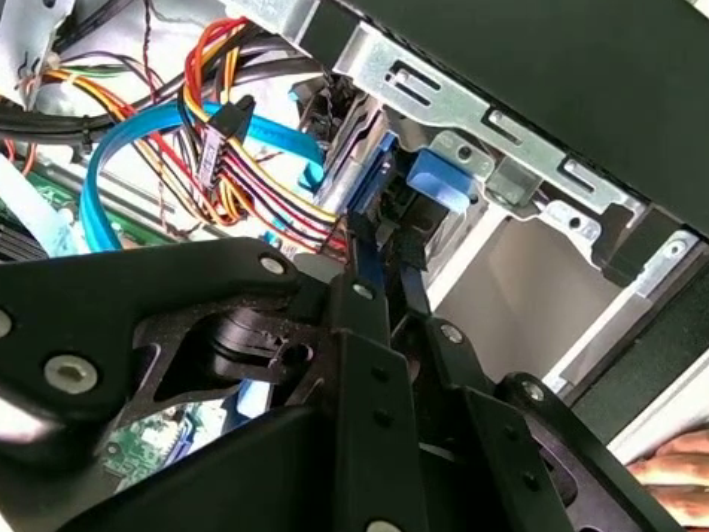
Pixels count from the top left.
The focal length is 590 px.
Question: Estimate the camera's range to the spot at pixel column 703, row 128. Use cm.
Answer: 13.5 cm.

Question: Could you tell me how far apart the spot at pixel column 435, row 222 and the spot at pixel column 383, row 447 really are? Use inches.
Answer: 3.9 in.

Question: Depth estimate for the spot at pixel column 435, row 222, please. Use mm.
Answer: 166 mm.

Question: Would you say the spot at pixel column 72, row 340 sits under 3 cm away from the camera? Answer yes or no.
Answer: No.

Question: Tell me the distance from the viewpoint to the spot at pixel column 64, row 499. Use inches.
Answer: 2.6 in.

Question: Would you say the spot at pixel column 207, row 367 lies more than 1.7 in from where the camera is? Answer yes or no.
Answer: Yes.

